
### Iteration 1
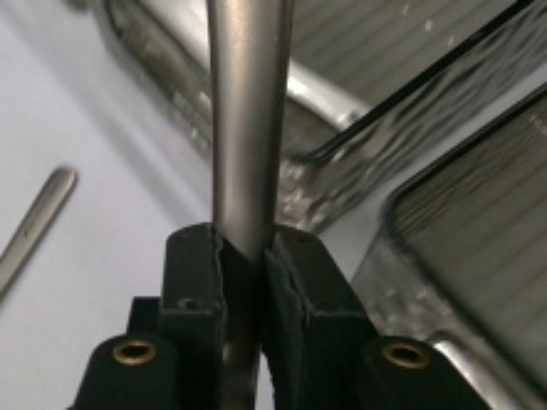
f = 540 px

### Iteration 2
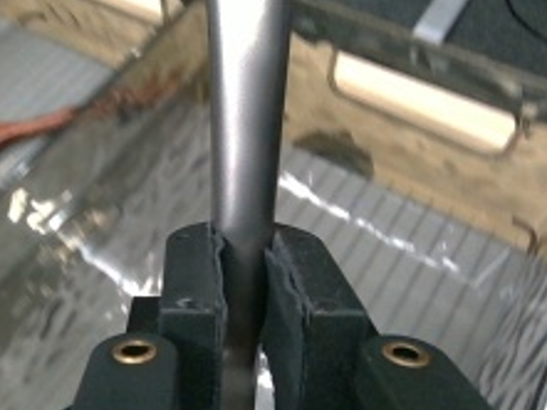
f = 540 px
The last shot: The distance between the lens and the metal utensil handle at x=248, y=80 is 7.8 centimetres.
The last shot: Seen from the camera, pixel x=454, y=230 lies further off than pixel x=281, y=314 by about 18.7 centimetres.
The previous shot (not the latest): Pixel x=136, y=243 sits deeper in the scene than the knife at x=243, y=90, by 14.5 centimetres.
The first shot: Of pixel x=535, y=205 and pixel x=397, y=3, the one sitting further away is pixel x=397, y=3.
